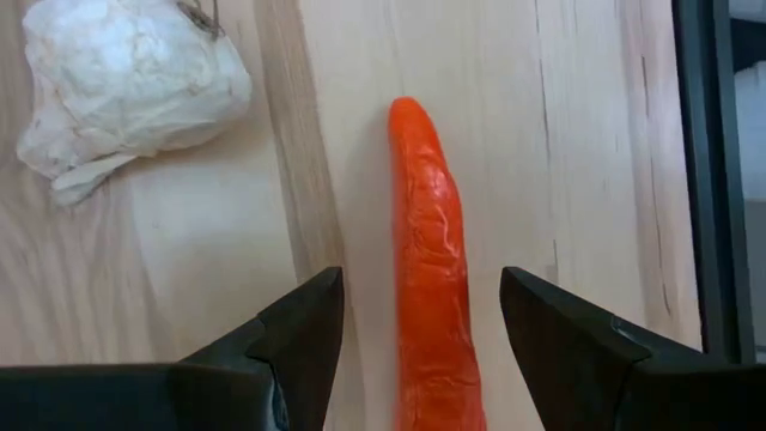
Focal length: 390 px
If the gripper ignored the item closer to the image's top edge, which of the orange-red carrot or the white garlic bulb would it pick? Answer: The orange-red carrot.
To crop this photo so the white garlic bulb is cut out but the orange-red carrot stays in, which side should be trimmed: right or left? Answer: Left.
I want a half-size crop that excludes the white garlic bulb. Which half do I discard, left or right? Answer: Left.
